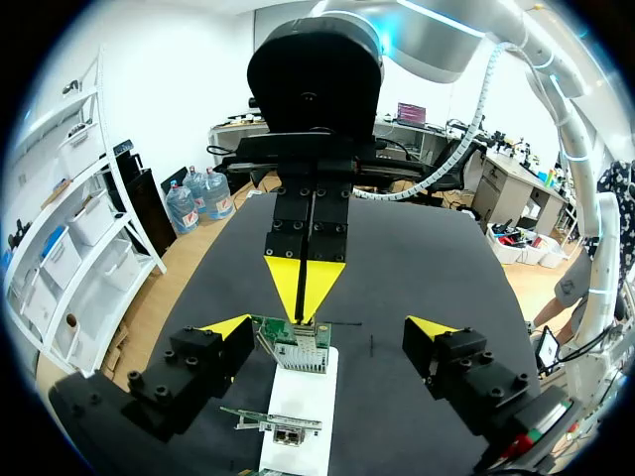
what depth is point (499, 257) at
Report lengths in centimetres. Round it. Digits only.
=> 133
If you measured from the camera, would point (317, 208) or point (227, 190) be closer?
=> point (317, 208)
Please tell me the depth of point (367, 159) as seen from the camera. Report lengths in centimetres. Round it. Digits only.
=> 12
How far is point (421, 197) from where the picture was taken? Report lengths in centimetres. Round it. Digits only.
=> 193
